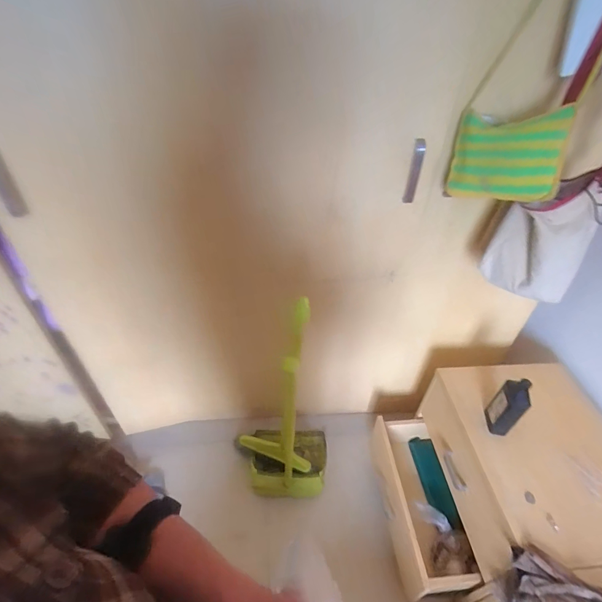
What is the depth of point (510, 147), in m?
0.66
